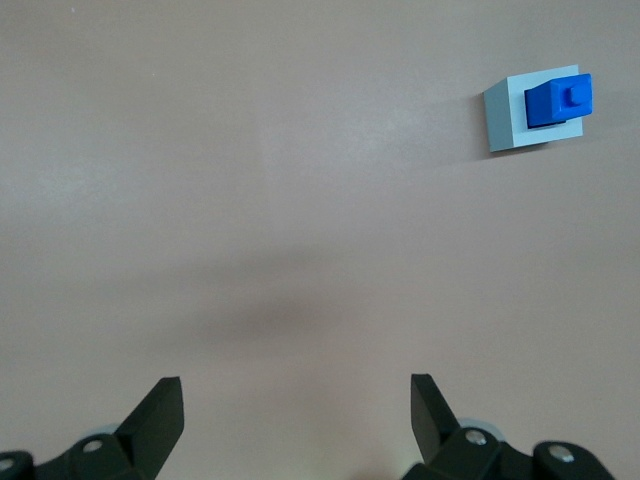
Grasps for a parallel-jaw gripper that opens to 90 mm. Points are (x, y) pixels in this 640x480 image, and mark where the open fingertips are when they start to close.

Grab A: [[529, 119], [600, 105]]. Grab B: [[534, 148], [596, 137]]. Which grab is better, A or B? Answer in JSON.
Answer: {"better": "A", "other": "slips"}

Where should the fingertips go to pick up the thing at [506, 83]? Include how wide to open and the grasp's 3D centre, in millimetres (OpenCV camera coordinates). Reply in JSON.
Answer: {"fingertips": [[579, 58], [584, 133]], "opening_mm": 87, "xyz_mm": [307, -172, 455]}

